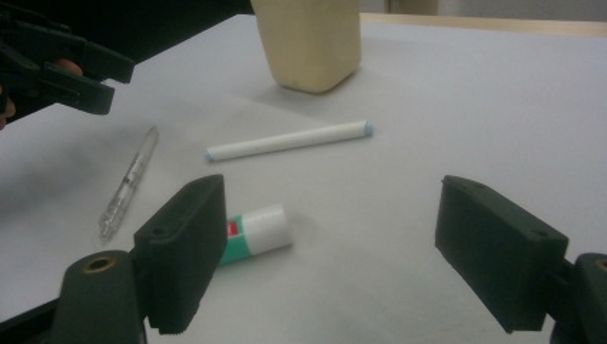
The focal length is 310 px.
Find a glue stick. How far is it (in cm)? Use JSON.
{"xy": [255, 231], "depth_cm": 18.0}
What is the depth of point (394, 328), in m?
0.148
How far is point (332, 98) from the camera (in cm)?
31.8
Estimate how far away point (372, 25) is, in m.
0.452
